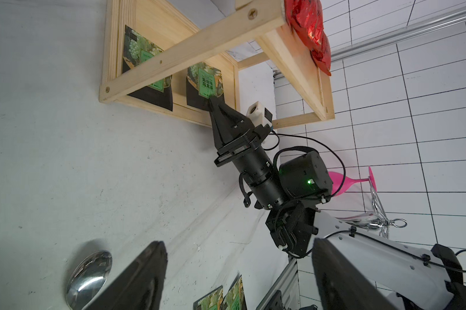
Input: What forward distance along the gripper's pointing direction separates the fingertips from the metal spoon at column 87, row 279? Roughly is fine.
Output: 5cm
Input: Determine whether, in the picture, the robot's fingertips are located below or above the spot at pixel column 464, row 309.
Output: above
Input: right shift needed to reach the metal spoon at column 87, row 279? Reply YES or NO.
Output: NO
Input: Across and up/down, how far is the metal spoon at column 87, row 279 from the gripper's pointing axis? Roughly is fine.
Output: left by 14cm and down by 12cm
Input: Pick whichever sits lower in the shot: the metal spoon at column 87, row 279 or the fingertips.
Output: the metal spoon at column 87, row 279
